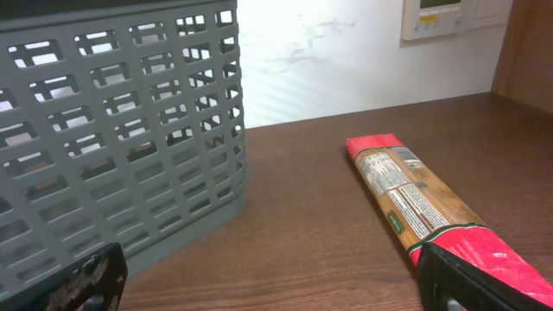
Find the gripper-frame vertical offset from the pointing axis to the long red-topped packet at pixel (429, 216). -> Down by 0.106 meters
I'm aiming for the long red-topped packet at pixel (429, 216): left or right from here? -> Right
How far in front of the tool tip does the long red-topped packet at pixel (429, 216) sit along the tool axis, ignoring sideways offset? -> About 0.164 meters
